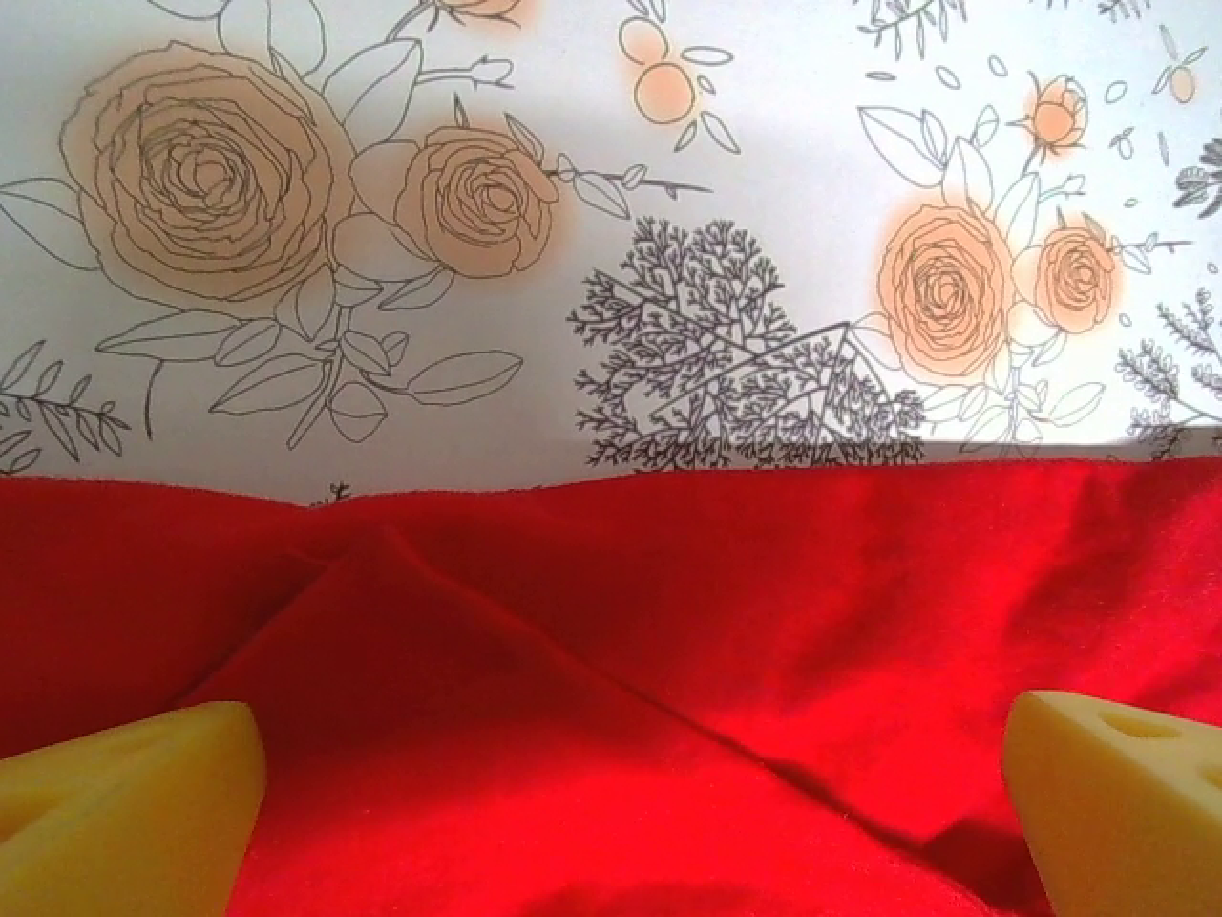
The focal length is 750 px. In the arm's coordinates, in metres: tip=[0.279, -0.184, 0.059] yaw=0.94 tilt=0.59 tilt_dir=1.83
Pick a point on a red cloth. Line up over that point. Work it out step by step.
Red cloth: pixel (711, 696)
Where the gripper would land: (569, 678)
Gap right in the image ≈ 0.024 m
Gap up in the image ≈ -0.005 m
Image right, in the arm's axes = (cos(yaw), sin(yaw)) = (cos(0.94), sin(0.94)) = (0.590, 0.808)
Image up, in the arm's axes = (-sin(yaw), cos(yaw)) = (-0.808, 0.590)
Move = gap right * image right + gap up * image up = 0.024 * (0.590, 0.808) + (-0.005) * (-0.808, 0.590) = (0.018, 0.016) m
New position = tip + move = (0.279, -0.184) + (0.018, 0.016) = (0.297, -0.168) m
Distance to move = sqrt(0.018^2 + 0.016^2) = 0.024 m
Lined up to begin with (within 0.02 m)? 0.024 >= 0.02, so no
